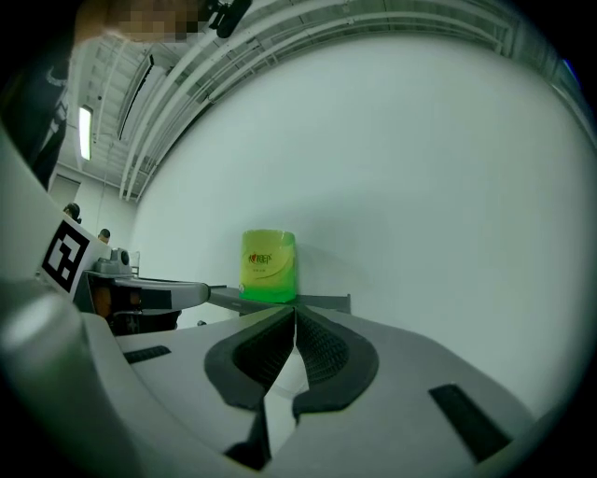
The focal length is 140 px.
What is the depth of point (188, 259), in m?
0.45
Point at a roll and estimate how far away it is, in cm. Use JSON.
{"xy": [269, 266], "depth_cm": 19.5}
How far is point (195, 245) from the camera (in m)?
0.44
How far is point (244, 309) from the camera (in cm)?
17.3
